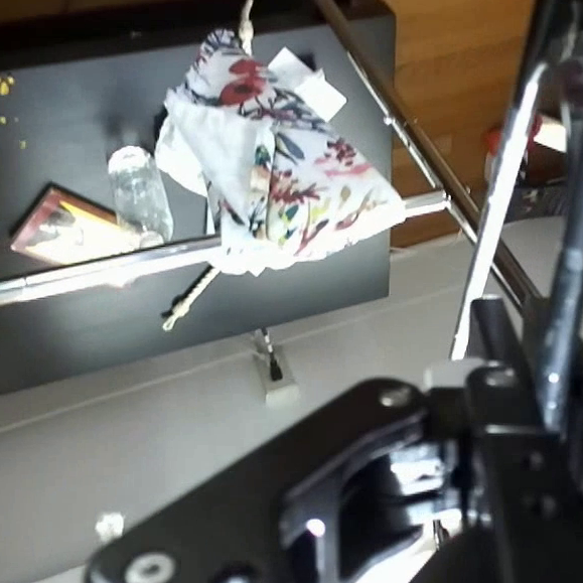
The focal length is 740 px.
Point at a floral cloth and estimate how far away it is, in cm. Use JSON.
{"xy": [251, 152], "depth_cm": 69.0}
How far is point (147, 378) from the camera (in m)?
1.728
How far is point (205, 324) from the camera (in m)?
1.280
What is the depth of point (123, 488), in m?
1.505
